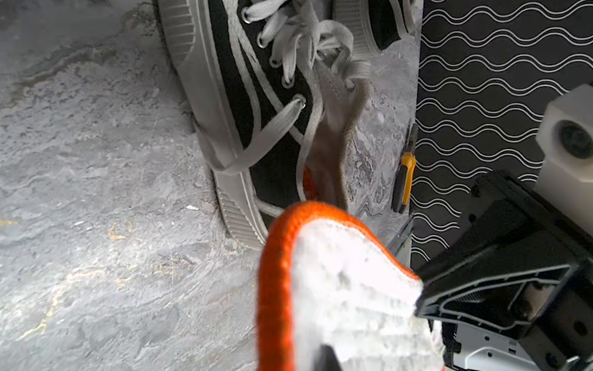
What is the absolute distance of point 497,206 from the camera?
221 mm

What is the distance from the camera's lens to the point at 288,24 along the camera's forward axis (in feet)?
0.68

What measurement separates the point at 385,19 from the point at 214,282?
27.7 centimetres

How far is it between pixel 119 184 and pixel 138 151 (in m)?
0.02

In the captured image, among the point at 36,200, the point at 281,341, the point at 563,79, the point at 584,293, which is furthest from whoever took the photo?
the point at 563,79

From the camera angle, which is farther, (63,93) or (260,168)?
(260,168)

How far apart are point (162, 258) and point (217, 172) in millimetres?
64

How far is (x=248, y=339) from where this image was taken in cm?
33.8

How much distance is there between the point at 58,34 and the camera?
0.536 feet

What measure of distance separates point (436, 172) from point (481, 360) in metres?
0.38

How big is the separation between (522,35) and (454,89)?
0.14m

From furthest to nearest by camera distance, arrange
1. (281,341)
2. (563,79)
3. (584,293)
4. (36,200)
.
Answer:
(563,79) > (584,293) > (36,200) > (281,341)

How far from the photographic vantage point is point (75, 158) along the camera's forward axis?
0.591 ft

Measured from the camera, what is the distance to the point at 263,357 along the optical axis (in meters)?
0.07

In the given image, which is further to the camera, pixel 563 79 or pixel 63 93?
pixel 563 79

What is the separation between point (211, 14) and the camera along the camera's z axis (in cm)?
19.1

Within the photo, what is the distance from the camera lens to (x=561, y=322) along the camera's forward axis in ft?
0.67

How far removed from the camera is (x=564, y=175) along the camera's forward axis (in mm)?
195

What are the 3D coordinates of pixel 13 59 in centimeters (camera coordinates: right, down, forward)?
(-12.1, -5.1, 15.1)

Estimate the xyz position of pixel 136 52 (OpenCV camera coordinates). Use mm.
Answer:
(-89, -70, 197)

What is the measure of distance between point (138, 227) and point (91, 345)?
64 mm

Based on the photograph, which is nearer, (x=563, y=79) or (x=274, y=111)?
(x=274, y=111)

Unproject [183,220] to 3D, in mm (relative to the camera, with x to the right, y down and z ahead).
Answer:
(-77, 22, 247)
